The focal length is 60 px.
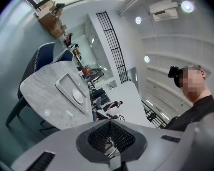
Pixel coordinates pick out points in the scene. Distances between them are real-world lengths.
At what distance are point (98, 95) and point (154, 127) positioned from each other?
4491mm

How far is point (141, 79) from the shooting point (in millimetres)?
5690

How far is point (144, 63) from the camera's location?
491.0 cm

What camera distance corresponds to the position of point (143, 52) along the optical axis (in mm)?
4423

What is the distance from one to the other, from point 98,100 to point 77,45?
6677 millimetres

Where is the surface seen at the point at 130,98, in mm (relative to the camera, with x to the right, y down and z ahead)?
(1513, 807, 3458)

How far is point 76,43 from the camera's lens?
203.29 inches

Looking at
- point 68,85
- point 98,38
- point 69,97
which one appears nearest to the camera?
point 69,97

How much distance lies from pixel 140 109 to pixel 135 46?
192.50 inches

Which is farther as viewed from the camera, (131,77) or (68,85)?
(131,77)

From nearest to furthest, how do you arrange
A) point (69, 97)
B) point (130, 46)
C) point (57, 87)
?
1. point (57, 87)
2. point (69, 97)
3. point (130, 46)

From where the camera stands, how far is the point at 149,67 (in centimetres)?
459.8

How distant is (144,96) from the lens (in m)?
6.517

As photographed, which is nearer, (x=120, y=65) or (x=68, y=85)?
(x=68, y=85)

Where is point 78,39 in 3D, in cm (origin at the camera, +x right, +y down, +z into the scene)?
(-295.6, -489.6, 502.5)

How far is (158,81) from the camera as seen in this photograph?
426.3 centimetres

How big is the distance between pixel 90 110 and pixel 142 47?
613.6 cm

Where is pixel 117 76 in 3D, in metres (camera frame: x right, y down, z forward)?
(0.902, -0.762, 5.014)

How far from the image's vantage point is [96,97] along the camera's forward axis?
3.708 m

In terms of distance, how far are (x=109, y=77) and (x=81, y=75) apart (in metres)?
4.699

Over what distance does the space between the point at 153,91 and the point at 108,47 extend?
6087mm

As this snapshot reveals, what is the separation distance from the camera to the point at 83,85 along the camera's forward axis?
98.3 centimetres
